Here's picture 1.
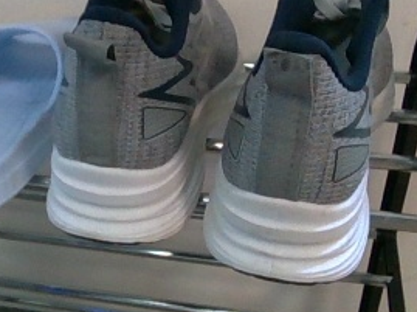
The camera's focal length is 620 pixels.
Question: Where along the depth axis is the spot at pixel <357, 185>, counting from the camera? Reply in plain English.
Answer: The depth is 30.7 cm.

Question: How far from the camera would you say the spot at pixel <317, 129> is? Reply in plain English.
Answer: 28.1 cm.

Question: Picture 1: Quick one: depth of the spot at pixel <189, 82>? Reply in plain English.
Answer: Approximately 32.6 cm.

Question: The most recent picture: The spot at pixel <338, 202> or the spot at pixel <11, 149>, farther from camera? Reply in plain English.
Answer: That would be the spot at pixel <11, 149>.

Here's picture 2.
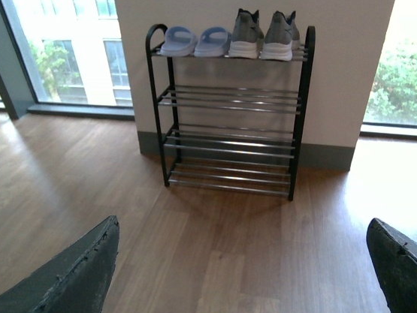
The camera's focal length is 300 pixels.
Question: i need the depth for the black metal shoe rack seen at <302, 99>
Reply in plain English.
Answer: The black metal shoe rack seen at <302, 99> sits about 94.8 cm away.

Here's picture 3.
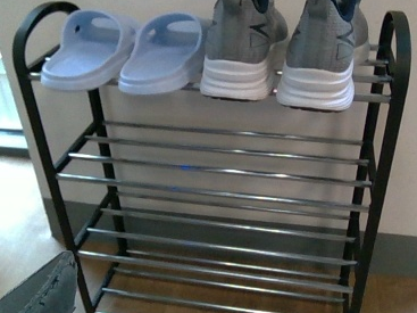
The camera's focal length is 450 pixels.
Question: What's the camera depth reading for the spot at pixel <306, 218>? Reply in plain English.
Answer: 89.4 cm, roughly.

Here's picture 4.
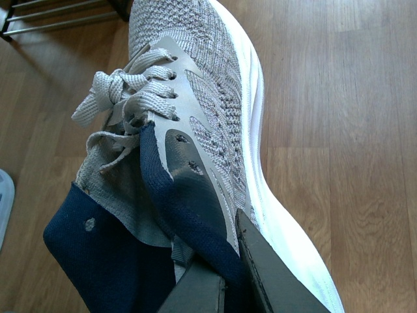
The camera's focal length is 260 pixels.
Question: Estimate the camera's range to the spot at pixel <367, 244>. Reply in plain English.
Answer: I'd estimate 42.4 cm.

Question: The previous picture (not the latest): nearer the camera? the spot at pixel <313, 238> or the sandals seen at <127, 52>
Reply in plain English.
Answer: The sandals seen at <127, 52> is closer to the camera.

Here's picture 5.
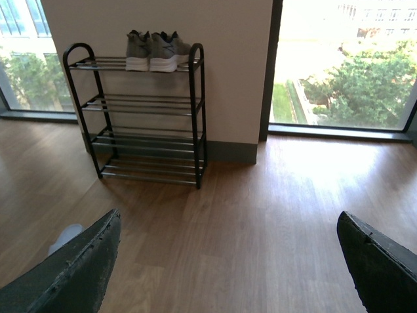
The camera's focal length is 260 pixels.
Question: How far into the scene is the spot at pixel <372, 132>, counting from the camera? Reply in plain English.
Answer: 148.7 cm, roughly.

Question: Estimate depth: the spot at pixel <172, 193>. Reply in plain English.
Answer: 113.0 cm from the camera.

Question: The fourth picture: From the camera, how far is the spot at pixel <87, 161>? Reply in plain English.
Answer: It's roughly 10.2 cm from the lens.

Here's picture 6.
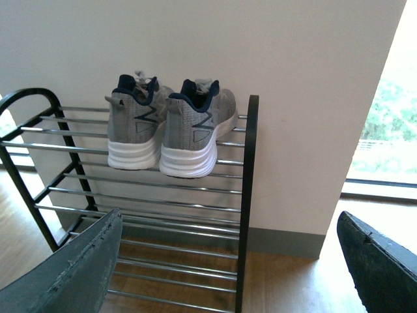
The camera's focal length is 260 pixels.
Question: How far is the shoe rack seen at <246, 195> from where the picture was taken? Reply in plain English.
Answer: It's roughly 44.9 cm from the lens.

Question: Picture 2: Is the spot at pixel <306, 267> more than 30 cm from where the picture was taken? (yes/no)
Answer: yes

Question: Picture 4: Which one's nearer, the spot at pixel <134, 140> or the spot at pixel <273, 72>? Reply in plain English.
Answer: The spot at pixel <134, 140>, by the look of it.

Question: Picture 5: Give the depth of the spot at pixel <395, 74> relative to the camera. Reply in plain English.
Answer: I'd say 133.2 cm.

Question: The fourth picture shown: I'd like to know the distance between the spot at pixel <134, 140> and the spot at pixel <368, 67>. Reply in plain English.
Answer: About 57.4 cm apart.

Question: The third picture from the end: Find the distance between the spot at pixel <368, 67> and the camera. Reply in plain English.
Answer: Roughly 51.7 cm from the viewpoint.

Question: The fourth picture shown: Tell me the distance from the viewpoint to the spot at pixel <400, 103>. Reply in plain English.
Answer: Approximately 48.0 cm.

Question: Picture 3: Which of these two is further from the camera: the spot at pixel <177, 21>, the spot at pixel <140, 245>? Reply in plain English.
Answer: That would be the spot at pixel <140, 245>.

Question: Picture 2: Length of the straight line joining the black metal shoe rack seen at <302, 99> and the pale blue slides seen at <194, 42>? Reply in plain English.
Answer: They're about 38.7 cm apart.

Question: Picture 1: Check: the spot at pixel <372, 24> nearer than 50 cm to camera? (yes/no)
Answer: yes

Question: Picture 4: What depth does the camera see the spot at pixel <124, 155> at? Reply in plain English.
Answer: I'd estimate 10.2 cm.

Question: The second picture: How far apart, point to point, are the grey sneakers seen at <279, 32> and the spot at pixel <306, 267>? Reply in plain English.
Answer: roughly 66.9 cm

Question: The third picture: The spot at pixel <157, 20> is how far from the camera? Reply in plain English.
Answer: Around 57.8 cm.

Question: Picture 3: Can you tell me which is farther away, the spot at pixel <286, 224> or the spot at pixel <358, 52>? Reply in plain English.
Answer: The spot at pixel <286, 224>, I'd say.

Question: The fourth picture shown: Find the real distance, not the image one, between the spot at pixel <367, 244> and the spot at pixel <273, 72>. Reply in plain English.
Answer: 38.4 cm

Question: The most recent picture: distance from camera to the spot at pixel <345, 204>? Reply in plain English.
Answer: Looks like 111.5 cm.

